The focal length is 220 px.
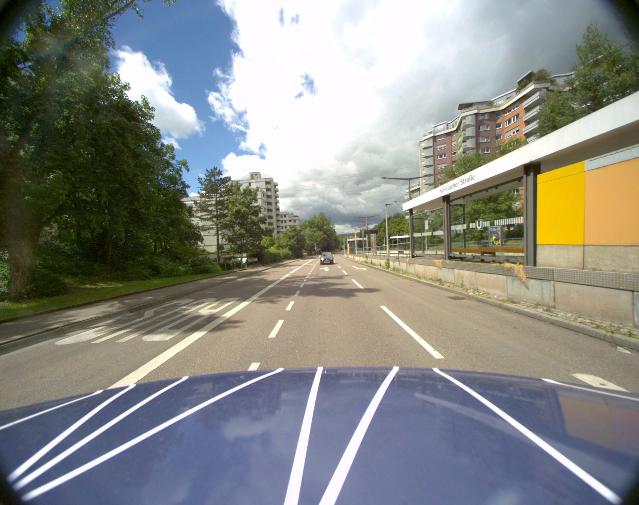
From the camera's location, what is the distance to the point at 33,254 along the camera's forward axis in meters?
8.25

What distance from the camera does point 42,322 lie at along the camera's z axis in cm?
571

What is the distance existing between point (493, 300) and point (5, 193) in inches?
618

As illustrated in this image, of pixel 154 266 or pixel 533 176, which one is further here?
pixel 154 266

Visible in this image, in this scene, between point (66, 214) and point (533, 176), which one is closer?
point (533, 176)

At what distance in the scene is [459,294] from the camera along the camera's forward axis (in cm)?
738

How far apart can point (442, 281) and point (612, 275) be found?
546cm

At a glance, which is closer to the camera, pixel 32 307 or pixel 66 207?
pixel 32 307

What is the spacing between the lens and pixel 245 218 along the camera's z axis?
24458 millimetres

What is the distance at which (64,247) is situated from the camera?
15561 mm

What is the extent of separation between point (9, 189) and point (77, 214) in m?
1.93

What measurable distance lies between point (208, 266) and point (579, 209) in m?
20.9

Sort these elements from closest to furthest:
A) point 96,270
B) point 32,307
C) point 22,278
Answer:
point 32,307, point 22,278, point 96,270

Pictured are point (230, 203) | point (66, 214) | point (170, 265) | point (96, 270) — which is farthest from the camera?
point (230, 203)

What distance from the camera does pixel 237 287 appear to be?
11525 millimetres

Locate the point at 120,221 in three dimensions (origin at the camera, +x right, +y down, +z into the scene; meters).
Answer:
(-9.60, -1.59, 10.74)

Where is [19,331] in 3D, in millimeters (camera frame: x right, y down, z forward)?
(-6826, 1719, 5090)

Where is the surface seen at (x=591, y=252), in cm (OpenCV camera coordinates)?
(490, -4, 407)

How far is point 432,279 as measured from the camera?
10.1 metres

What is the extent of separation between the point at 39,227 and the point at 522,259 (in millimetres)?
15589

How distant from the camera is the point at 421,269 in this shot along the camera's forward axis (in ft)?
36.8

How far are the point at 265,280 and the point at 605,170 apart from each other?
1363 centimetres

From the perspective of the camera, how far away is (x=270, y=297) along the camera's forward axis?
339 inches
